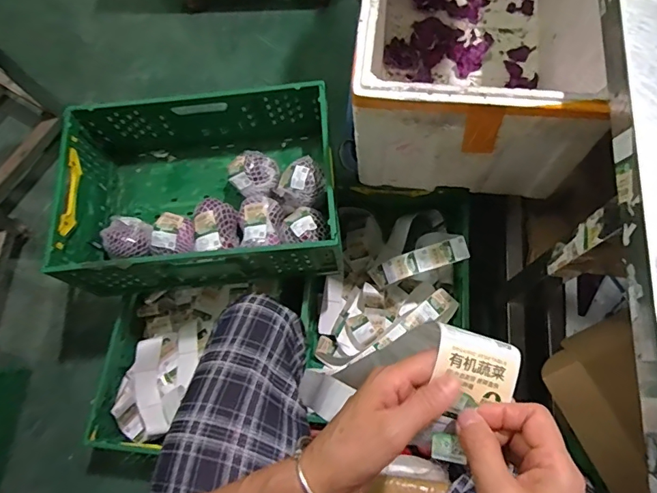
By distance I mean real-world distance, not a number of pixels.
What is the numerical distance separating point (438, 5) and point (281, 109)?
0.483 metres

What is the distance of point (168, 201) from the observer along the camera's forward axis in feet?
3.993

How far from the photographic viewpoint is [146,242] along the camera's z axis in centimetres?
106.9

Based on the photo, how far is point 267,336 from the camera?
2.008 ft

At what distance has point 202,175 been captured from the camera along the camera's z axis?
120.4cm

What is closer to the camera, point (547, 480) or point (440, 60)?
point (547, 480)

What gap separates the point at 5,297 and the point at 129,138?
2.112ft

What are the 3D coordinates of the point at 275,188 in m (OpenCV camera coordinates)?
(-0.126, -0.141, 1.104)

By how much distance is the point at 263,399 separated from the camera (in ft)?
1.869

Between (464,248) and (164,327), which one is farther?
(164,327)

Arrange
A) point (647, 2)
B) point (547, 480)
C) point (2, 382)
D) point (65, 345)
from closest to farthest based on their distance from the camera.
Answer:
point (547, 480) < point (647, 2) < point (2, 382) < point (65, 345)

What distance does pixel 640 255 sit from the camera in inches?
19.61

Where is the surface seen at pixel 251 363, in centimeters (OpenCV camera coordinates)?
(-9.7, 14.9, 58.9)

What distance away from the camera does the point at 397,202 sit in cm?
129.7

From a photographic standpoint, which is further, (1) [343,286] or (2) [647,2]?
(1) [343,286]

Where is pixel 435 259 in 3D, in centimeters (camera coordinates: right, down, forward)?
(25.8, 3.0, 108.4)

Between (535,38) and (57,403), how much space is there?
1.547 meters

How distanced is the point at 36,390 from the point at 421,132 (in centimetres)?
121.5

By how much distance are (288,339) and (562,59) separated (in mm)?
788

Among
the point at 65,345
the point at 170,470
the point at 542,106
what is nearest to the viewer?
the point at 170,470

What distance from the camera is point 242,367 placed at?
0.582m

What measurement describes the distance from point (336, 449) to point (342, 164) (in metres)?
0.899

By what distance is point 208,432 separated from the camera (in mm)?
533
